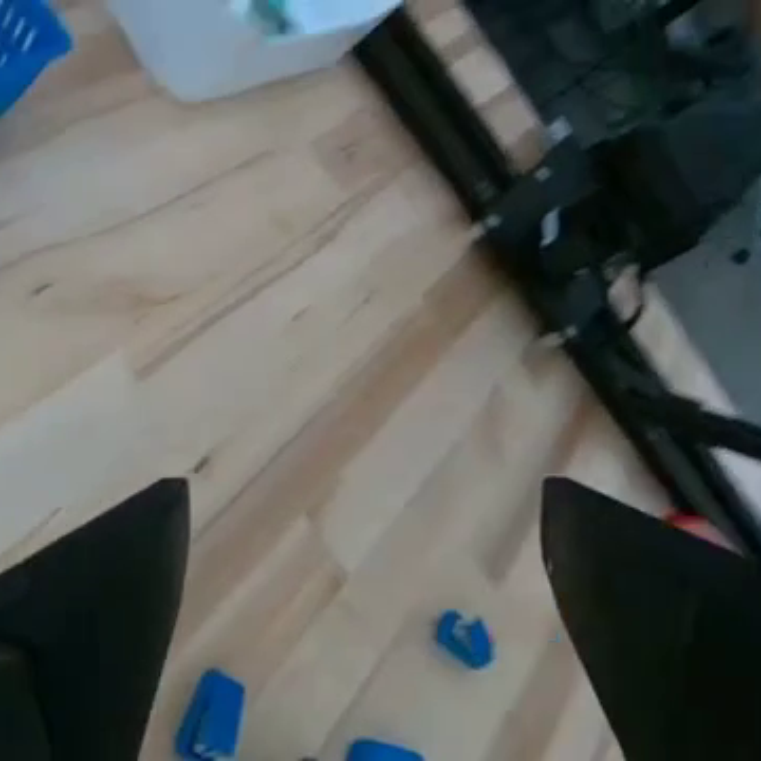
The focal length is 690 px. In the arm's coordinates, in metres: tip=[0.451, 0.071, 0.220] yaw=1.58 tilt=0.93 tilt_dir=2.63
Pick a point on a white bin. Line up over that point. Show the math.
White bin: pixel (210, 51)
Where the gripper would land: (29, 621)
Offset right in the picture ≈ 0.038 m
Offset up in the picture ≈ 0.302 m
Picture right, in the arm's axes = (cos(yaw), sin(yaw)) = (cos(1.58), sin(1.58)) = (-0.009, 1.000)
Picture up, in the arm's axes = (-sin(yaw), cos(yaw)) = (-1.000, -0.009)
Move = offset right * picture right + offset up * picture up = 0.038 * (-0.009, 1.000) + 0.302 * (-1.000, -0.009) = (-0.302, 0.035) m
Target = tip + move = (0.451, 0.071) + (-0.302, 0.035) = (0.149, 0.106) m
Length of the move = sqrt((-0.302)^2 + 0.035^2) = 0.304 m
Lined up to begin with (within 0.02 m)? 0.304 >= 0.02, so no
